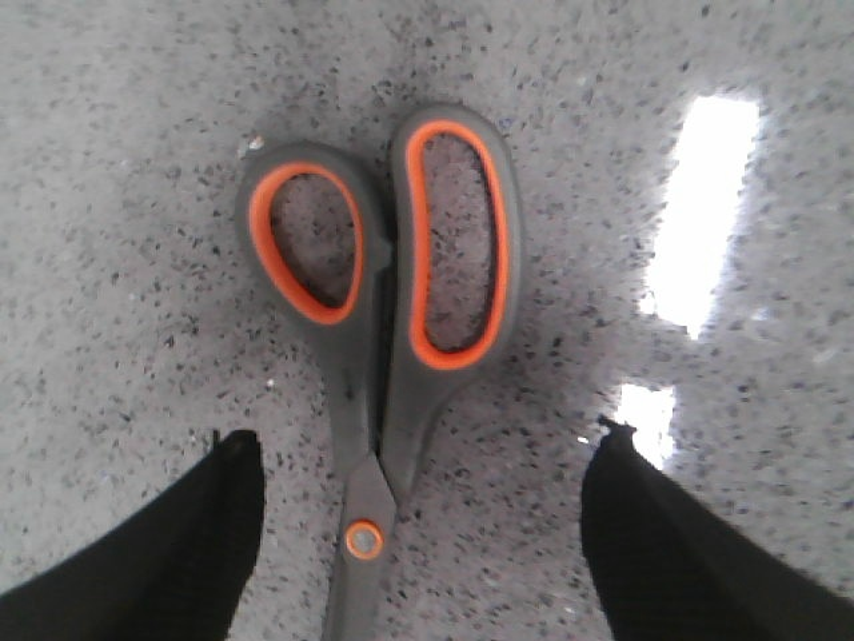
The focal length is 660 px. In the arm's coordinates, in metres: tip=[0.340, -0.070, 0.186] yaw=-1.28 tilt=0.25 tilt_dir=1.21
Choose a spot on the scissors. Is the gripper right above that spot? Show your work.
Scissors: at (390, 379)
Where the gripper would land: (467, 371)
Offset right in the image: about -0.021 m
Offset up in the image: about -0.004 m
Image right, in the arm's axes = (cos(yaw), sin(yaw)) = (cos(-1.28), sin(-1.28)) = (0.287, -0.958)
Image up, in the arm's axes = (-sin(yaw), cos(yaw)) = (0.958, 0.287)
Move = offset right * image right + offset up * image up = -0.021 * (0.287, -0.958) + (-0.004) * (0.958, 0.287) = (-0.010, 0.019) m
Goal = tip + move = (0.340, -0.070) + (-0.010, 0.019) = (0.330, -0.051) m
Distance to move = sqrt((-0.010)^2 + 0.019^2) = 0.021 m
Lined up (within 0.02 m)? 0.021 >= 0.02, so no
